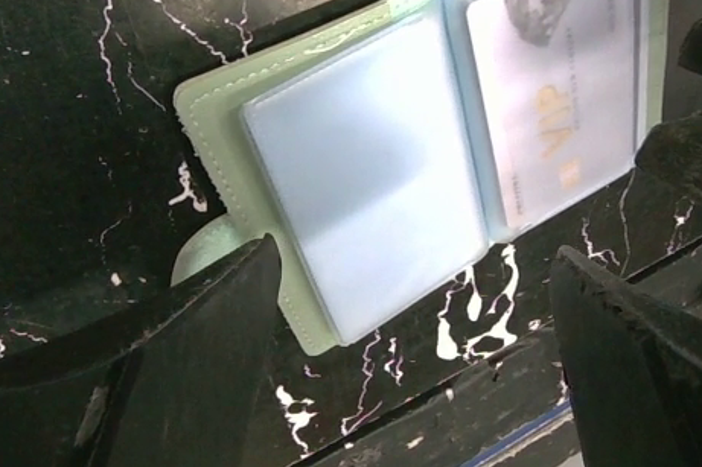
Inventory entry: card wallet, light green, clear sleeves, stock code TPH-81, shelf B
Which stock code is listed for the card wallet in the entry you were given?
TPH-81
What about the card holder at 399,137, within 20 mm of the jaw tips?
nope
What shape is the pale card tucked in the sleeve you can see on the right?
It looks rectangular.
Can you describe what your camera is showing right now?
A light green card holder lies open on a dark, marble-patterned surface with white veins. Its clear plastic sleeves are visible, and one on the right holds a pale card with gold lettering. Dark gripper fingers reach in from the edges of the view.
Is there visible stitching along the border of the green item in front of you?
Yes, a line of stitching runs along its border.
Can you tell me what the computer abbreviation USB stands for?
Universal Serial Bus
